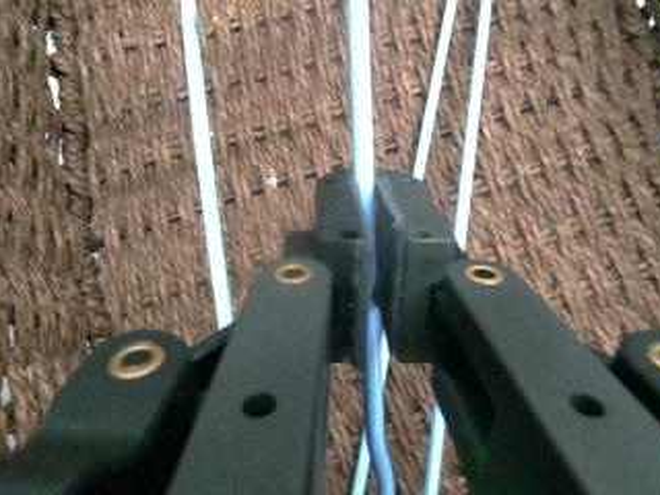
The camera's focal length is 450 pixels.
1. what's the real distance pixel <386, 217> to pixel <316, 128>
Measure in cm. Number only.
9.9
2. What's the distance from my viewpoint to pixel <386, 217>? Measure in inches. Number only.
3.8
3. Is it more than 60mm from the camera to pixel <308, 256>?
Yes.
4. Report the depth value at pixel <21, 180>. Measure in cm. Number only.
14.0
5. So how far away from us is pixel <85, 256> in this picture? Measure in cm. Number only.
16.9
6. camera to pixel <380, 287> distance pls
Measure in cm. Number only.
9.7
